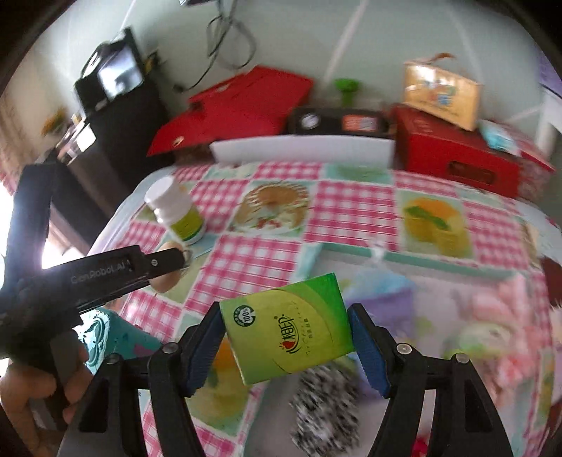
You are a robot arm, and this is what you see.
The camera sees the spot at pixel (x=255, y=78) at a depth of 45.6 cm.
The depth of the spot at pixel (x=392, y=293) is 15.9 cm.
Relative to the camera, the spot at pixel (x=402, y=281) sits at a depth of 18.2 cm.
